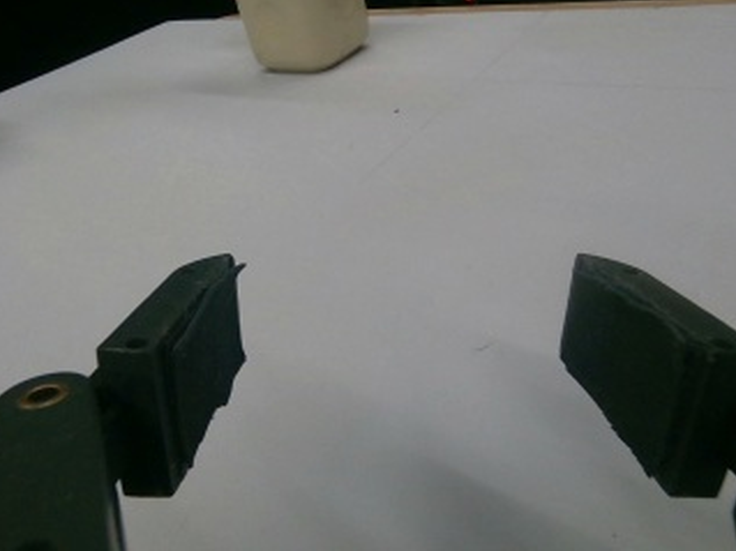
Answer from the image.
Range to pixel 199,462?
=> 14.3 cm
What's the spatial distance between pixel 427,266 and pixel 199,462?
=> 10.4 cm
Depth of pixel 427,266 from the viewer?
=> 19.2 cm
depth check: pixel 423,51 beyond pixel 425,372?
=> yep
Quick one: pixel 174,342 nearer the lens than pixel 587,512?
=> yep
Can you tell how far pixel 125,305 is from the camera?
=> 20.7 cm
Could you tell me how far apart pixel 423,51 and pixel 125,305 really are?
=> 29.6 cm
